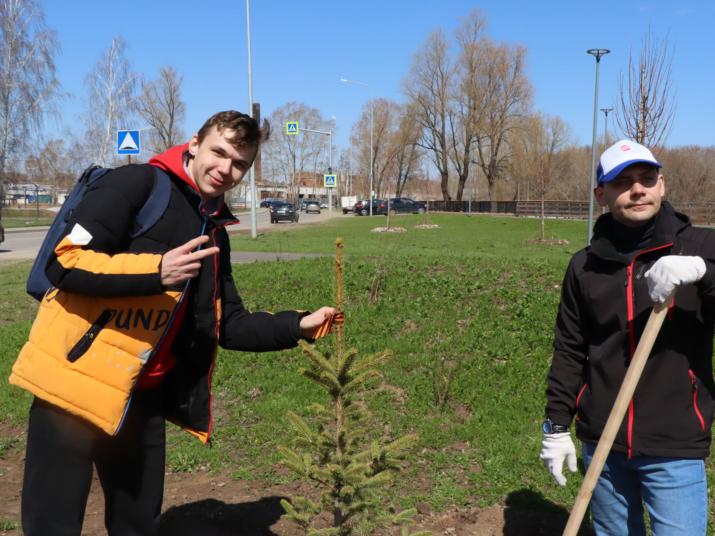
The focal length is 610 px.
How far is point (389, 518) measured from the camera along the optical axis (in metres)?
2.57

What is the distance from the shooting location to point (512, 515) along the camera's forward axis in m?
3.65

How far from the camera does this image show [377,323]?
20.6 ft

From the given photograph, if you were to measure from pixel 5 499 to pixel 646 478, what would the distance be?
12.5ft

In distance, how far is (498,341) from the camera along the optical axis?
227 inches

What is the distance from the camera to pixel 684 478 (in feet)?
7.12

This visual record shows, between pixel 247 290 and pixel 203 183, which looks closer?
pixel 203 183

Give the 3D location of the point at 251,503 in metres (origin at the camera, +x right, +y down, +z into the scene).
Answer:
(-0.67, 1.49, 3.88)

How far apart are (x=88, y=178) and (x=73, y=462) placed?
97cm

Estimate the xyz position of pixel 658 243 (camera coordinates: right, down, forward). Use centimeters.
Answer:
(110, -9, 227)

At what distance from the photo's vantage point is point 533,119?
55127mm

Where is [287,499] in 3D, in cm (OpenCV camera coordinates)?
(-46, 151, 400)

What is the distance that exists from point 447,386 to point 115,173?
11.5ft

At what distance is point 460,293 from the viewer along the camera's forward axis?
21.8ft

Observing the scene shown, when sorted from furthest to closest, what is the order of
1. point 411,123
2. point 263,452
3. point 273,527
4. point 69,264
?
1. point 411,123
2. point 263,452
3. point 273,527
4. point 69,264

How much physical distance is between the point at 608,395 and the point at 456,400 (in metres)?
2.80

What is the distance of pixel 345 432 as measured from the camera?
2.52 meters

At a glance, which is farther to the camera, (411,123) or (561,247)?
(411,123)

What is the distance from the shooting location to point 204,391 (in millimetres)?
2415

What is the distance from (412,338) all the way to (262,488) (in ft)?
7.68

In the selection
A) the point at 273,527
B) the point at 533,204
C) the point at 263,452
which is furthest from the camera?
the point at 533,204

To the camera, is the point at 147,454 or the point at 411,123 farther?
the point at 411,123

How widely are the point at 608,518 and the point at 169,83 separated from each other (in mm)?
52911
